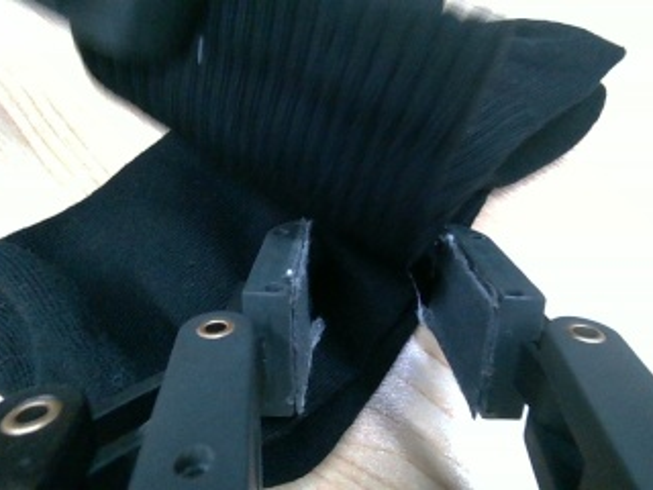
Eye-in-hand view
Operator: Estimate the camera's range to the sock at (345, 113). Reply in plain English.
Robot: The distance from the camera to the sock at (345, 113) is 74 mm.
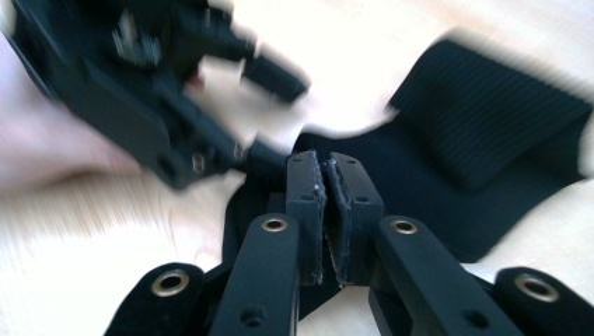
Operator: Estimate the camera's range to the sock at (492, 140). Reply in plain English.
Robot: The distance from the camera to the sock at (492, 140) is 178 mm.
